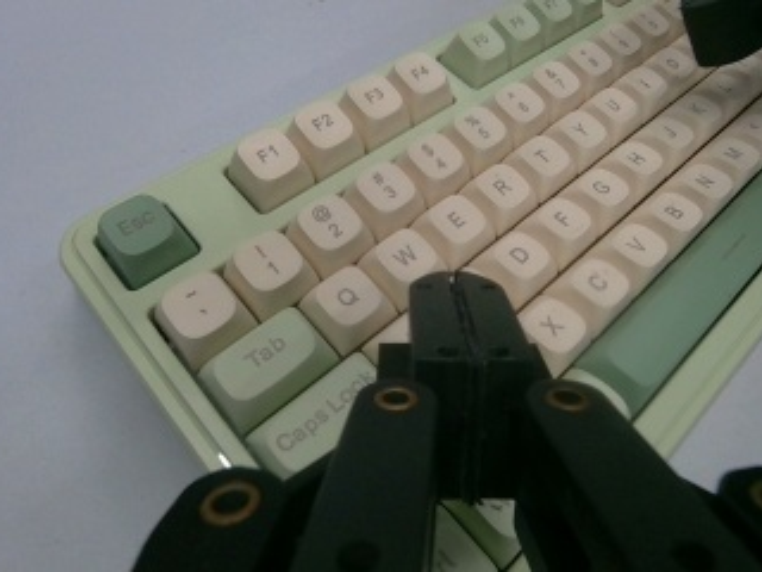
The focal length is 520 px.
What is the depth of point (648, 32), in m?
0.191
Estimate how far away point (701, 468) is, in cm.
13.9
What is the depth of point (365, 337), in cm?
12.5
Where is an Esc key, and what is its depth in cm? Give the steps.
Position in the image: (144, 239)
Opposite edges: (122, 206), (165, 272)
Span in pixels = √((165 − 122)² + (272 − 206)²) = 79 px
Physical span ≈ 1.9 cm
Distance from the camera = focal length × physical span / span in pixels = 520 × 1.9 / 79 = 12.5 cm
